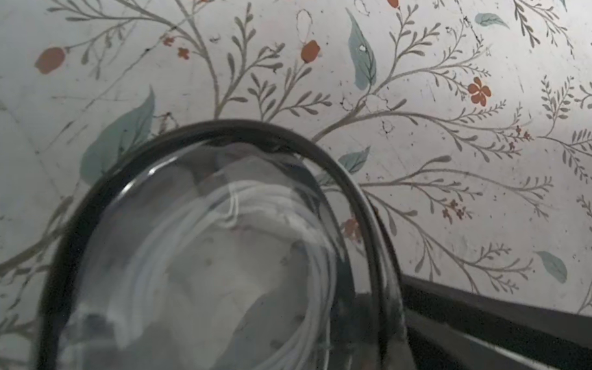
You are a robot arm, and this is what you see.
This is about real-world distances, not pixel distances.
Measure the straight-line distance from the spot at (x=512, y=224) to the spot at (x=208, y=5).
16.1 cm.
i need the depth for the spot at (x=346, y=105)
17.2 cm.
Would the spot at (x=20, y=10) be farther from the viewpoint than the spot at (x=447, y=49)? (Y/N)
N.
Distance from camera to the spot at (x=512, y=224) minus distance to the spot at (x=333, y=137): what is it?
2.9 cm.
